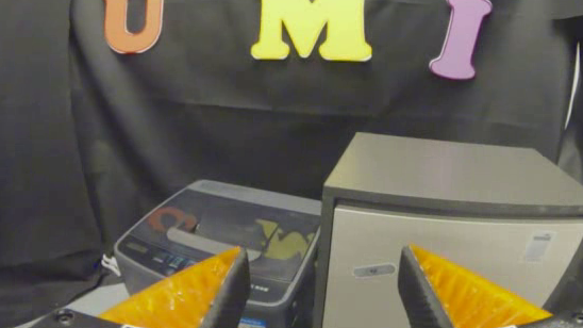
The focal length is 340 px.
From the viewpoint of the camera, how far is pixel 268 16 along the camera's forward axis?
3.037 ft

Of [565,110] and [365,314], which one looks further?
[565,110]

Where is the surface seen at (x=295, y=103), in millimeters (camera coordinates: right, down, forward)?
(10, -204, 1007)

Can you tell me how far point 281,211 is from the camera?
2.473ft

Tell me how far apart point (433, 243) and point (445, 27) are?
738 millimetres

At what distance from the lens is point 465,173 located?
451 millimetres

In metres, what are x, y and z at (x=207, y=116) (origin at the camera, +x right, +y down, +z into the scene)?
(-0.280, -0.173, 1.108)

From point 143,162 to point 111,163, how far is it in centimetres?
18.1

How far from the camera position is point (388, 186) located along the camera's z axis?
40.4cm

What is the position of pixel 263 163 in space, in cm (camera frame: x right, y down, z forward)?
(-9.3, -0.1, 112.1)

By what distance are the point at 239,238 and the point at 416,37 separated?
2.437ft

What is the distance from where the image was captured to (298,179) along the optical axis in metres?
1.112

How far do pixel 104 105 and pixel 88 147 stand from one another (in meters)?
0.217

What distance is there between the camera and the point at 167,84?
3.620 ft

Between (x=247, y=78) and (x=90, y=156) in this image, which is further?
(x=90, y=156)

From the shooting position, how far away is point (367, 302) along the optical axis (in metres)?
0.441

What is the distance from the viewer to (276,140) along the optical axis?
3.524 feet

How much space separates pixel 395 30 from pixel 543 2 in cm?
47.8

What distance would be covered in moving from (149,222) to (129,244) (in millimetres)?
84

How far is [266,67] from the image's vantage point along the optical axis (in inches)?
38.96

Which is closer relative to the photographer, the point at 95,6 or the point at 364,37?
the point at 364,37

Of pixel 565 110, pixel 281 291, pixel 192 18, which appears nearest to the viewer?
pixel 281 291

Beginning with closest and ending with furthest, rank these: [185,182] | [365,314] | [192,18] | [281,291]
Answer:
[365,314], [281,291], [192,18], [185,182]
